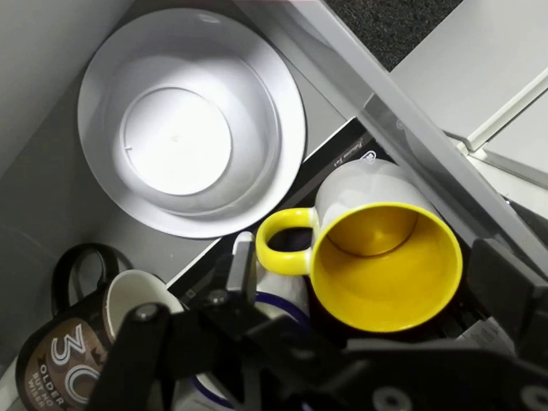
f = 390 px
The span of the upturned white bowl from edge to edge is 6.6 inches.
The camera sees the yellow mug near 387,274 at a depth of 10.8 inches.
